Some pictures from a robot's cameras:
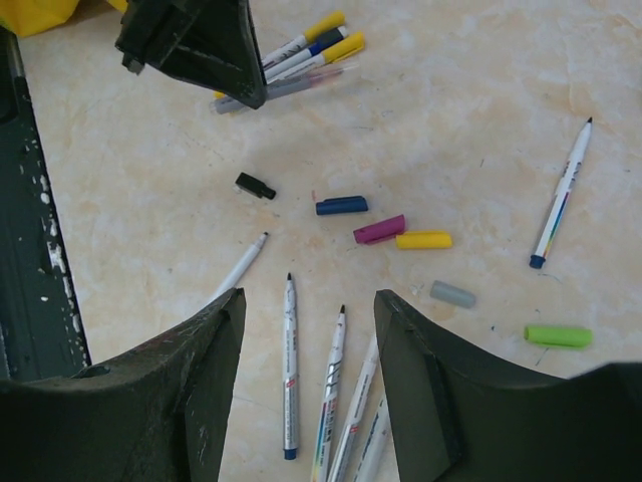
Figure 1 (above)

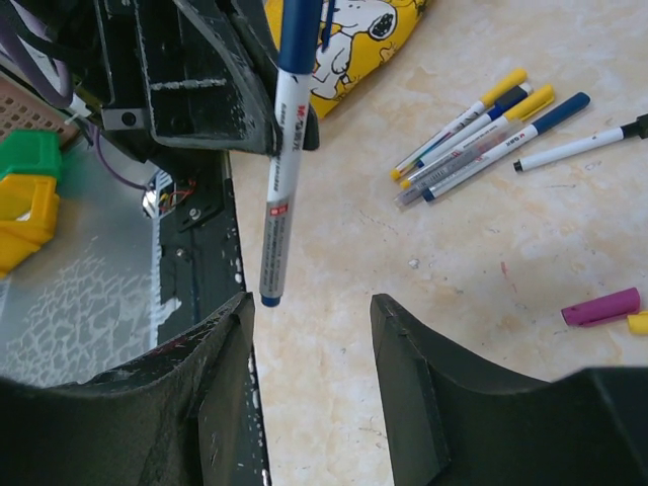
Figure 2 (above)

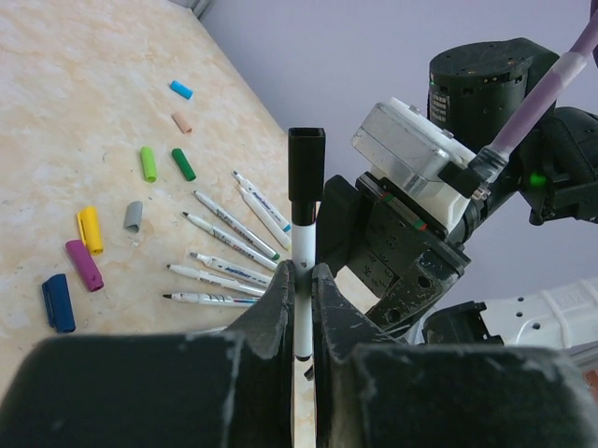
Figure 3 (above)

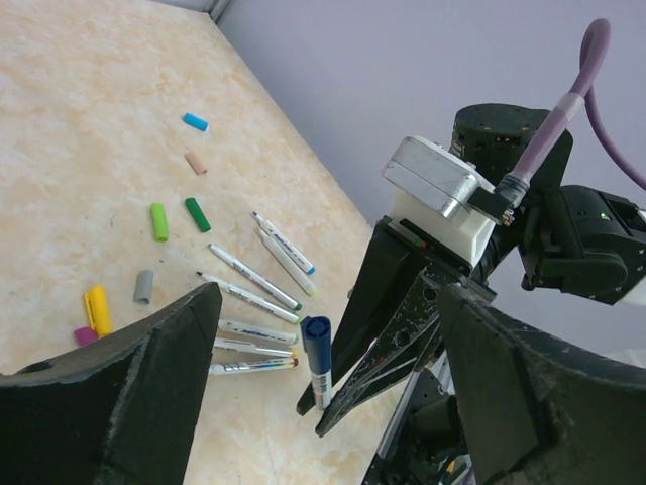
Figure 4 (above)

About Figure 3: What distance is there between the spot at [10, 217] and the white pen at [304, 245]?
Around 9.8in.
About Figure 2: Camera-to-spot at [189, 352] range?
Around 3.5in.
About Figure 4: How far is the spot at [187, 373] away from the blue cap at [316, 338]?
Around 2.6in.
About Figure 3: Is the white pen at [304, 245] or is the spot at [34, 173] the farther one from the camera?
The spot at [34, 173].
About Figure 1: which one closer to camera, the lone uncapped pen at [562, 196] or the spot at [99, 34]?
The lone uncapped pen at [562, 196].
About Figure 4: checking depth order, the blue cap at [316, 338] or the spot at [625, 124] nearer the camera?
The blue cap at [316, 338].
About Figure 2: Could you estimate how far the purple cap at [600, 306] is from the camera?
Around 9.3in.
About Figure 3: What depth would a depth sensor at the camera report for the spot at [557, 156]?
Around 9.5in.
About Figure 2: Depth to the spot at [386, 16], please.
Around 16.2in.
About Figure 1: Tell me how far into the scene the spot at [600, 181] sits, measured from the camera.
Around 12.1in.
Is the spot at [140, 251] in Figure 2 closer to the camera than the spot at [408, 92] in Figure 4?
Yes.
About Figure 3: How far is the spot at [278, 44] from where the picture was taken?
Around 29.1in.
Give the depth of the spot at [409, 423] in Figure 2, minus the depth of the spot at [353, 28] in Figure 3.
-23.1in.
